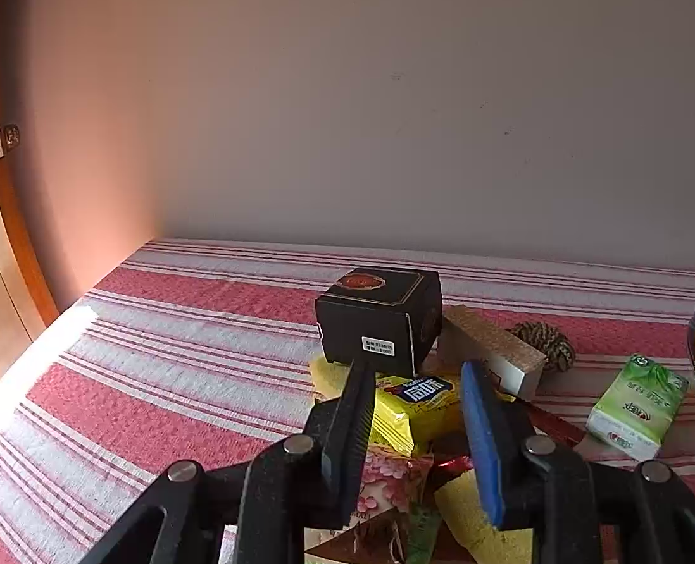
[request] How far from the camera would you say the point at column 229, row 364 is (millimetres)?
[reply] roughly 317 millimetres
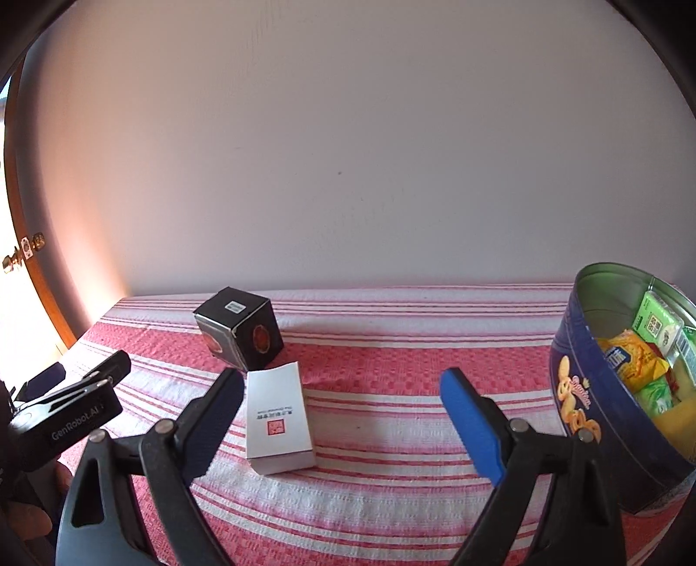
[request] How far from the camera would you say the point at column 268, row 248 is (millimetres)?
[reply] roughly 334 millimetres
